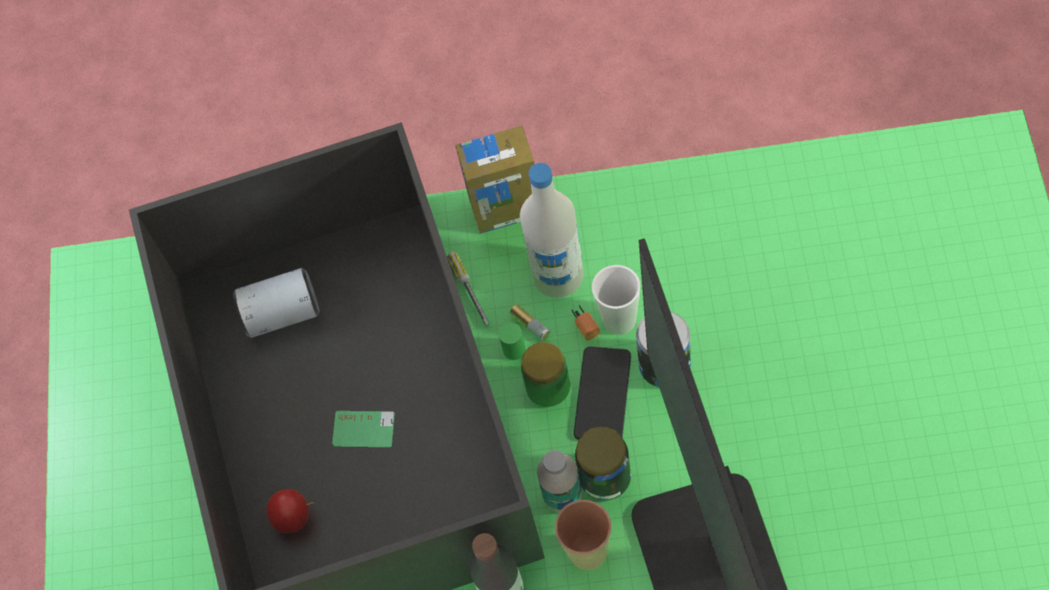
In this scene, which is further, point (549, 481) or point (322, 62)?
point (322, 62)

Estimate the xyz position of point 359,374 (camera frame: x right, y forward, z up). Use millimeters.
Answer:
(-239, 2472, -115)

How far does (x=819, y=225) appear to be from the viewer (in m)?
2.51

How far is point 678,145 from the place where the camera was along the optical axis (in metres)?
3.36

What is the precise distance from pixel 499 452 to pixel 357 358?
259mm

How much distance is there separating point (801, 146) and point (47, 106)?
1722 millimetres

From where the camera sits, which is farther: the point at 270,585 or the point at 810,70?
the point at 810,70

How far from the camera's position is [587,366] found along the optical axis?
243.7 cm

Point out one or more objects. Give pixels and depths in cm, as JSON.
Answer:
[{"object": "jar", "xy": [603, 463], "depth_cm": 226.4}, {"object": "box", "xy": [497, 176], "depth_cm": 242.5}]

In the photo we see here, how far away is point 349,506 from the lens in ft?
7.82

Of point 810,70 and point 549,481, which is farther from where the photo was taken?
point 810,70

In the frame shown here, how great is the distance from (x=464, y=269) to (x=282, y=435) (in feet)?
1.18

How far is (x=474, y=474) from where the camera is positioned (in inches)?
93.99

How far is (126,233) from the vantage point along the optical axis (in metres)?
3.39

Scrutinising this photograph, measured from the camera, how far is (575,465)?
2.28 m

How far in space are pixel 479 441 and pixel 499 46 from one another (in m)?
1.31

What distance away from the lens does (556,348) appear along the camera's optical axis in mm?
2358

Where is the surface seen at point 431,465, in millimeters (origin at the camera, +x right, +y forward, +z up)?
(-131, 2399, -240)
